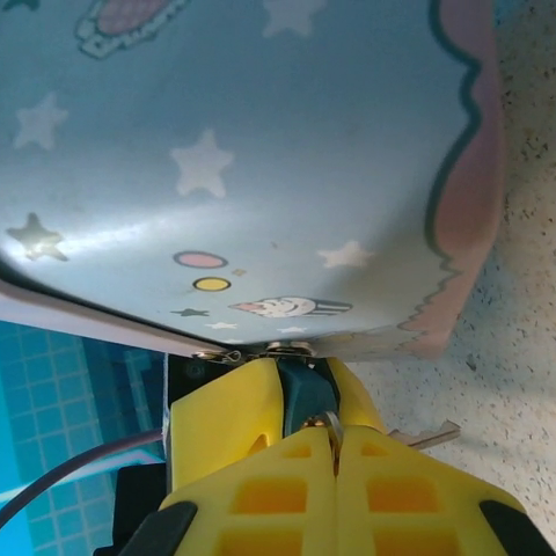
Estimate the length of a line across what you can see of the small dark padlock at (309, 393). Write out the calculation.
Real span ≈ 1.3 cm
Edges: (284, 396), (338, 391)
Span in the image = √((338 − 284)² + (396 − 391)²) = 54 px
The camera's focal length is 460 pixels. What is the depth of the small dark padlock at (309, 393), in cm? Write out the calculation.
Depth = focal length × real span ÷ span in the image = 460 × 1.3 ÷ 54 = 11.1 cm
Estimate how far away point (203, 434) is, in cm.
10.7
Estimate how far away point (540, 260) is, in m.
0.168
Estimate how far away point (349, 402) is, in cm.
10.9
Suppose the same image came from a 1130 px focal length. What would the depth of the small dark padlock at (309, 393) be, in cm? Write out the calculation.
Depth = focal length × real span ÷ span in the image = 1130 × 1.3 ÷ 54 = 27.2 cm
